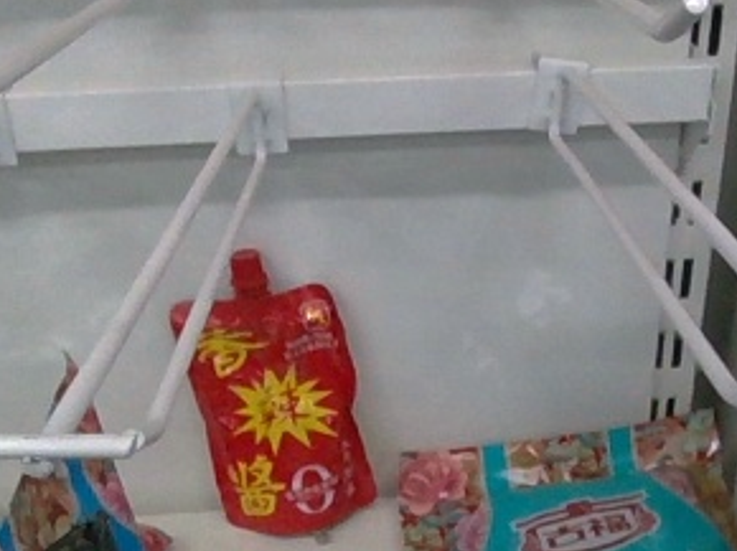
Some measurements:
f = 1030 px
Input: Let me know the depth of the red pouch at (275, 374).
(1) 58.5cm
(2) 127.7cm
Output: 1
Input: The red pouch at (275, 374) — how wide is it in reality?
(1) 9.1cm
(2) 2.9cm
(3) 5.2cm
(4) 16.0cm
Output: 1
